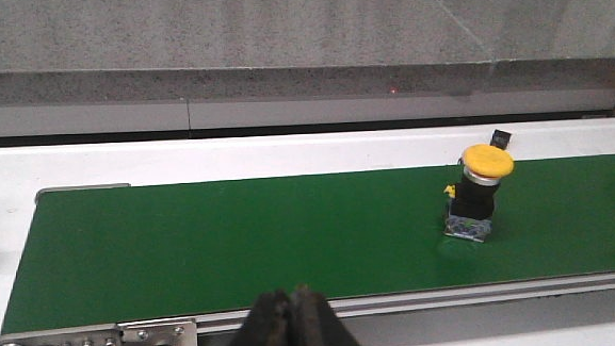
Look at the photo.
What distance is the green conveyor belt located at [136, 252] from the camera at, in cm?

approximately 40.8 cm

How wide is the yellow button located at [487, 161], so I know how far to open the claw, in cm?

approximately 3.6 cm

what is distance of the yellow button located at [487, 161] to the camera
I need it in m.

approximately 0.403 m

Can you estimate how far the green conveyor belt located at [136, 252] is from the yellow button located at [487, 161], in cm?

approximately 28.0 cm

